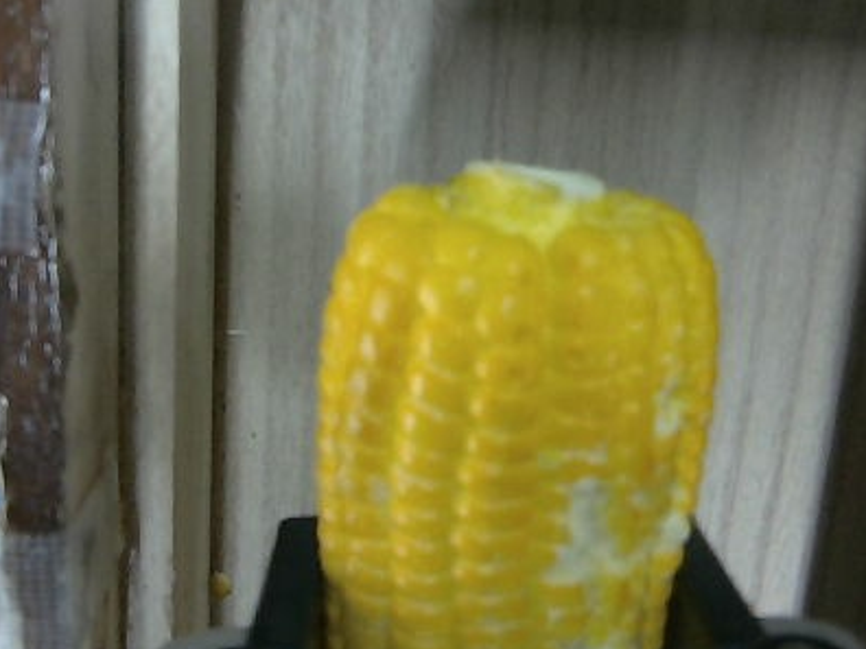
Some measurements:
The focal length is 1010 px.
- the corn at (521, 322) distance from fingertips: 5.9 centimeters
